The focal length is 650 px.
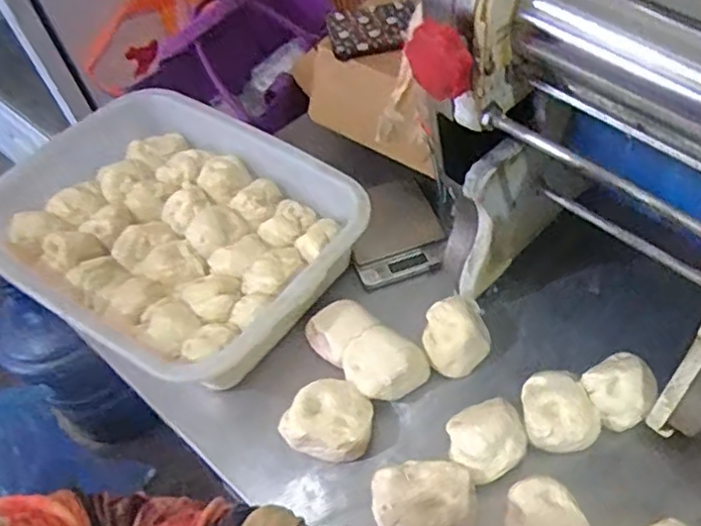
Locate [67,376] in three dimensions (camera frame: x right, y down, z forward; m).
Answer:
(-0.498, 0.211, 1.245)

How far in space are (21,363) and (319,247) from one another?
0.845 m

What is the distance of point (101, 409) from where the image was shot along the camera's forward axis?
131.0 cm

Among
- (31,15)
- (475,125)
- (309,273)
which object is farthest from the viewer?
(31,15)

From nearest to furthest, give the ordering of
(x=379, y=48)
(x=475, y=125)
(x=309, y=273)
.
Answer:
(x=475, y=125), (x=309, y=273), (x=379, y=48)

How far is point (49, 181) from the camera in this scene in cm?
73.0

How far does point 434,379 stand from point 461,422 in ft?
0.242

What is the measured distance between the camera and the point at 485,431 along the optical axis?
1.715 ft

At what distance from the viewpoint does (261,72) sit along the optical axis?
1.040m

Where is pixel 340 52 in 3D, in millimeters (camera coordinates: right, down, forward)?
(-7, -238, 788)

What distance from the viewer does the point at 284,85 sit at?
894 mm

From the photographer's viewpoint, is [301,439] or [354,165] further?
[354,165]

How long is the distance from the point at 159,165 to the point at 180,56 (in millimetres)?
276

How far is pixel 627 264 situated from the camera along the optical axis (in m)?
0.669

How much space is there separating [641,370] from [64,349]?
3.361 feet

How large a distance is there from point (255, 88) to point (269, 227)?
43.1cm

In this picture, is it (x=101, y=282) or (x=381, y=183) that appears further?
(x=381, y=183)

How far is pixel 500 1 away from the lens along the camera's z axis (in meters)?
0.394

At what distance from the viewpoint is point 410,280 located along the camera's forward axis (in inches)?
27.26

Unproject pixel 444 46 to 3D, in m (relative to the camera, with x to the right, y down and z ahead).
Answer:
(0.057, -0.125, 0.392)

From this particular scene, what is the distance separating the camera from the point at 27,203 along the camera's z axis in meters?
0.717

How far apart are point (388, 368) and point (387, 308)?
125mm

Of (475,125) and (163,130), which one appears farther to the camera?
(163,130)
